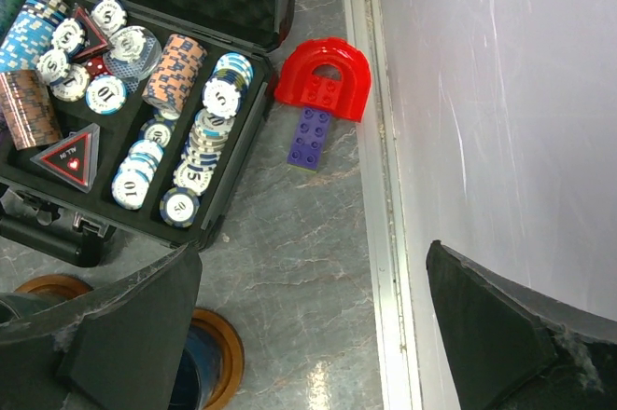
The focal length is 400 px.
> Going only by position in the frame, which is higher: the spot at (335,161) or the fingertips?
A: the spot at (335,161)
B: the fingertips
A
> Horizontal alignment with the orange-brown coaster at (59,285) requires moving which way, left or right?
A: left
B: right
A
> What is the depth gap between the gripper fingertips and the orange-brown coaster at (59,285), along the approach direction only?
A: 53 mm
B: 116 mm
B
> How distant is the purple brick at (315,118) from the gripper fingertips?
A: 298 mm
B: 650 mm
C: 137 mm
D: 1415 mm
A
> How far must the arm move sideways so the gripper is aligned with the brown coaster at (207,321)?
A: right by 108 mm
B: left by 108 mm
B
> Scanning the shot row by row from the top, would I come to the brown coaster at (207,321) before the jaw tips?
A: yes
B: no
B
